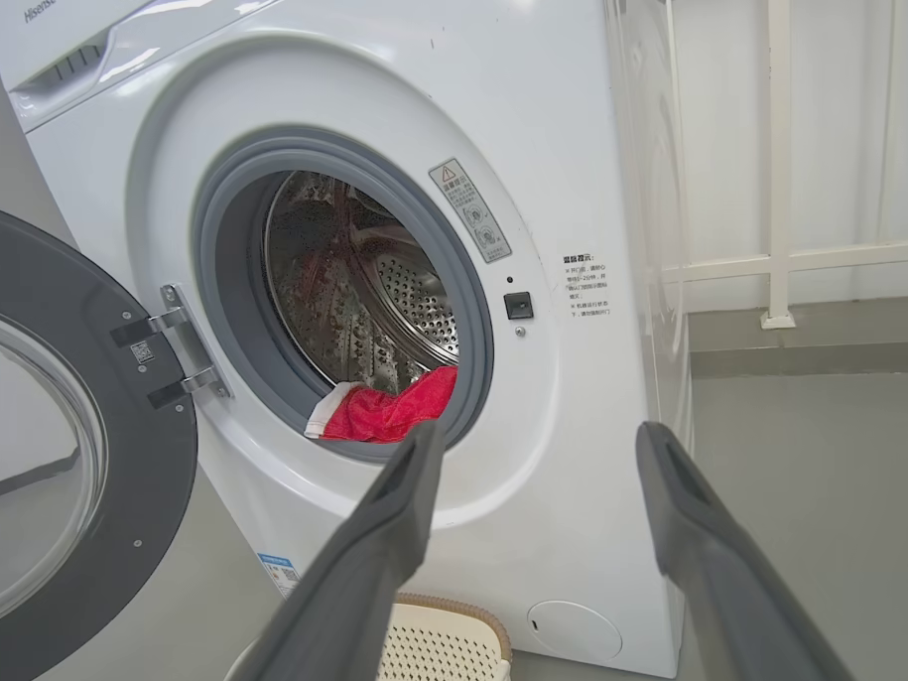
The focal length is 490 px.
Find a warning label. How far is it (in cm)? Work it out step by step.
Pixel: (448, 175)
Opposite edges: (441, 164), (502, 257)
Apparent size = √((502 - 441)² + (257 - 164)²) = 111 px
Real size ≈ 7.8 cm
Depth = focal length × real size / apparent size = 490 × 7.8 / 111 = 34.4 cm
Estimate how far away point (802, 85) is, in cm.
74.8
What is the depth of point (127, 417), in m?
0.46
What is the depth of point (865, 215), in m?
0.80
